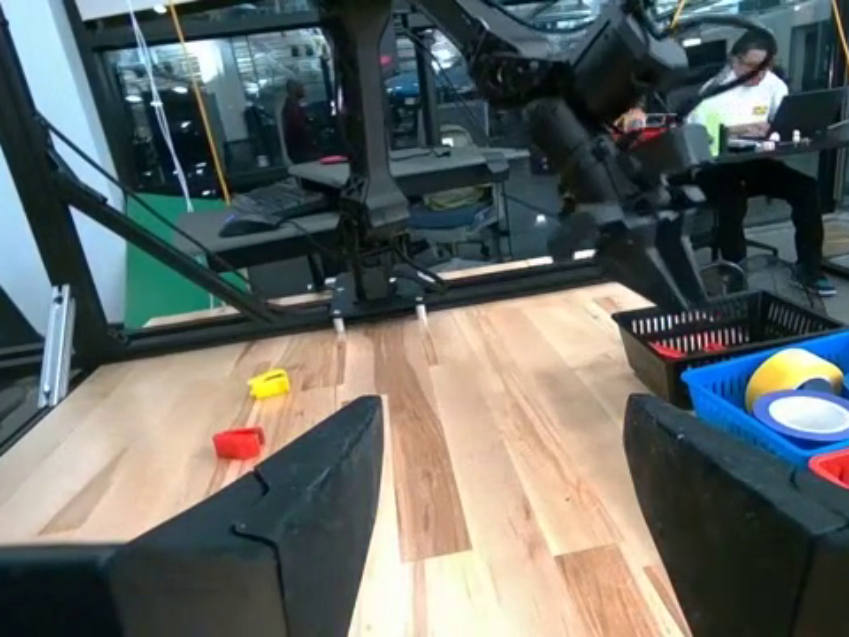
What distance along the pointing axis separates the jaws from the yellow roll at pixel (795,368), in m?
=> Approximately 0.250 meters.
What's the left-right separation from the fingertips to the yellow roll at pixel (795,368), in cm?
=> Right: 21.4 centimeters.
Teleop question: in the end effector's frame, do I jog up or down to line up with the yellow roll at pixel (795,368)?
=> Down.
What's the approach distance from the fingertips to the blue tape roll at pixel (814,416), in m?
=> Approximately 0.202 meters.
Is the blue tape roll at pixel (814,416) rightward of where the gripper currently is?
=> Yes.
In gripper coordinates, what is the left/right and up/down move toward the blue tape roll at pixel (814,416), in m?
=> Right: 0.201 meters, then down: 0.116 meters.
